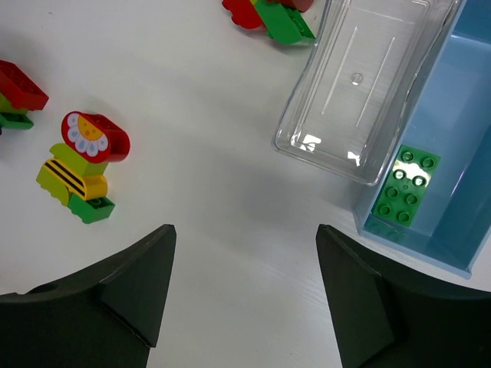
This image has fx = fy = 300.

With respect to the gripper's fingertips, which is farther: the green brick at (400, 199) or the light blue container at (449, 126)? the light blue container
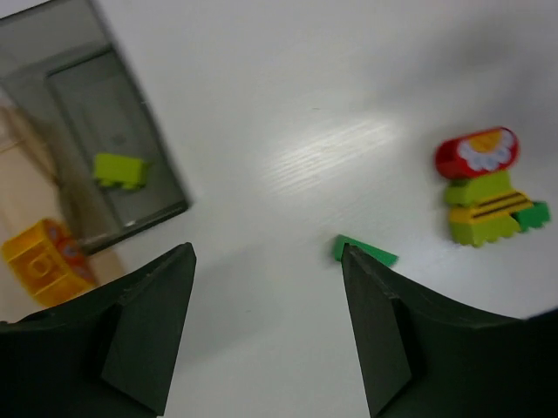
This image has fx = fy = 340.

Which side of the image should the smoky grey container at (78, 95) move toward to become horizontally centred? right
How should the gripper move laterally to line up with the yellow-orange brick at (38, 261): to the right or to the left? left
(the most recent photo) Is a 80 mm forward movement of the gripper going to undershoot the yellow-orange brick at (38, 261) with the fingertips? no
